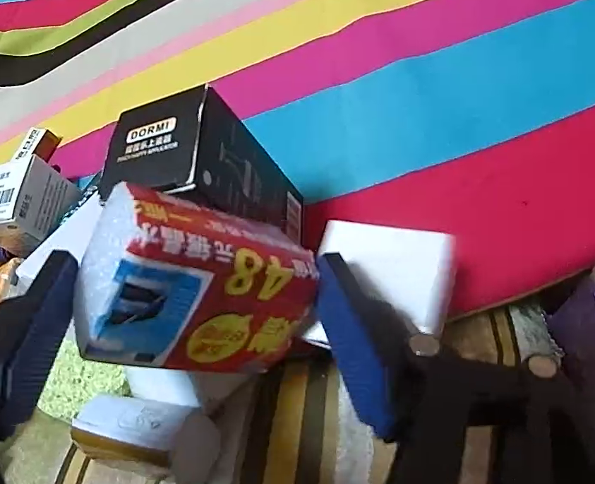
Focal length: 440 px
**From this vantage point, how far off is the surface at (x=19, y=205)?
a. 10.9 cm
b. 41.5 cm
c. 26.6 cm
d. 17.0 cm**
d.

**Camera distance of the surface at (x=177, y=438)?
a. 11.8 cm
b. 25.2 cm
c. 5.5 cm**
a.

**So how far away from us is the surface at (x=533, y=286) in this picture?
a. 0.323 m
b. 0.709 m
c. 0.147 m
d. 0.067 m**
c.

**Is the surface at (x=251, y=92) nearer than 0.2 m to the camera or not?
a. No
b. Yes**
a.

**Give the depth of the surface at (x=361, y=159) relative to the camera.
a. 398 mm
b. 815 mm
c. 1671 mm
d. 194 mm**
d.

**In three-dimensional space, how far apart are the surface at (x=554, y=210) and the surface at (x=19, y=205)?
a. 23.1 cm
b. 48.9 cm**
a.

